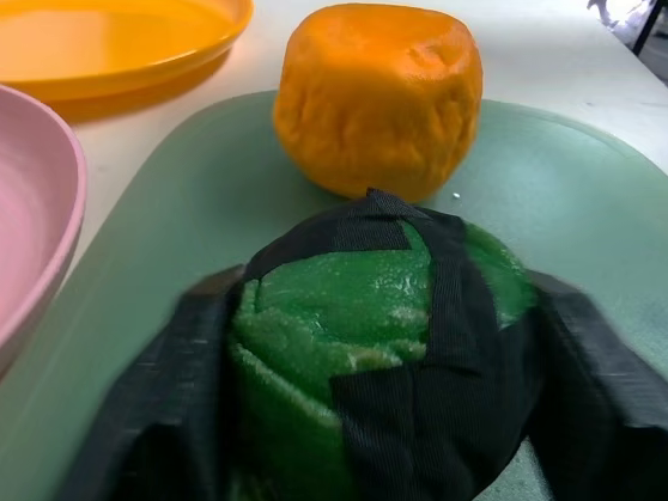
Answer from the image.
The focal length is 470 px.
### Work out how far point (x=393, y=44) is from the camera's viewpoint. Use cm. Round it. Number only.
13

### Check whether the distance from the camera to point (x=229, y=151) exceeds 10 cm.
Yep.

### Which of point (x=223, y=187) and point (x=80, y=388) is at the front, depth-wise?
point (x=80, y=388)

